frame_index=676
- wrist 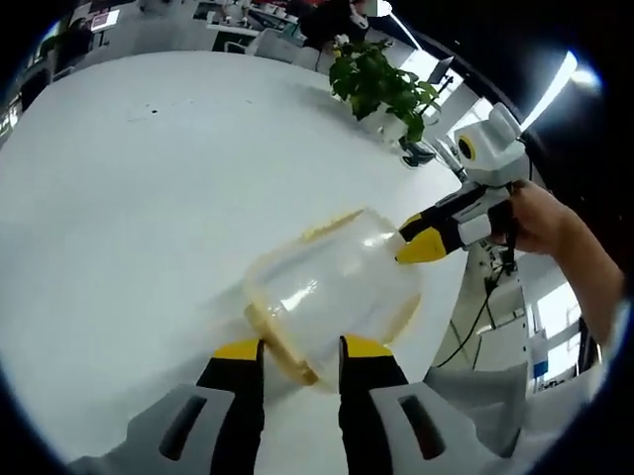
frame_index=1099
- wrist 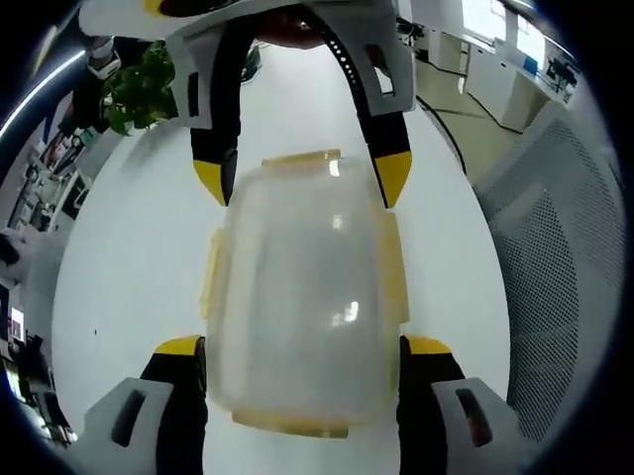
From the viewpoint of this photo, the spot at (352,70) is 7.1cm away.
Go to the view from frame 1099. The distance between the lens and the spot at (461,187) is 20.0cm.
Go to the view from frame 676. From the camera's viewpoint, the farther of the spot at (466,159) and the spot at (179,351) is the spot at (466,159).
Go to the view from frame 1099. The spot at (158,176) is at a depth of 33.6cm.
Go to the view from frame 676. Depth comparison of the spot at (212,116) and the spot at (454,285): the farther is the spot at (454,285).
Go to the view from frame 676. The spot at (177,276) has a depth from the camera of 15.8cm.
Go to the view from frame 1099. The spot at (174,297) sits 20.4cm from the camera.
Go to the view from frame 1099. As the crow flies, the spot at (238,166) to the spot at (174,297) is 20.0cm.
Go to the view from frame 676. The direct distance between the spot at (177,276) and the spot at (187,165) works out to 14.4cm.
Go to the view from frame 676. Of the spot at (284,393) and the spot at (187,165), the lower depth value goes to the spot at (284,393).
